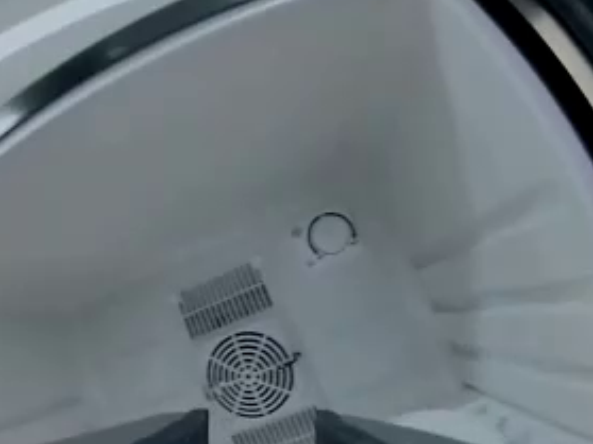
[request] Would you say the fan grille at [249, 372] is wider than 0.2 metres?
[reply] no
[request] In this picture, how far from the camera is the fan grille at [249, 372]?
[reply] 282 millimetres
